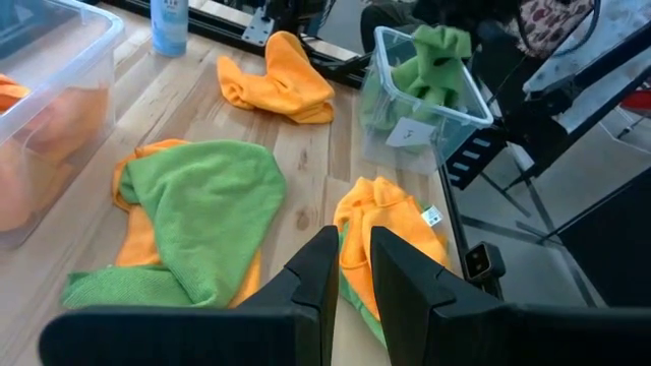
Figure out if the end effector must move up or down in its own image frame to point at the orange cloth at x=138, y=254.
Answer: Down
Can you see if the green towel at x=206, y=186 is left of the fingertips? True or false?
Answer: True
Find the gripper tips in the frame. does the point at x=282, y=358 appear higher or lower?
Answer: Lower
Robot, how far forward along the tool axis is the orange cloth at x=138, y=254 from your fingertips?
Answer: 202 mm
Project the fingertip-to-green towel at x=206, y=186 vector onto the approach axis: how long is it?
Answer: 278 mm
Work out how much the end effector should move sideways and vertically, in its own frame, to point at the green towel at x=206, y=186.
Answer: Left by 158 mm, down by 82 mm
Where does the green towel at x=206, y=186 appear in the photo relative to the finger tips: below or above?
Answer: Above
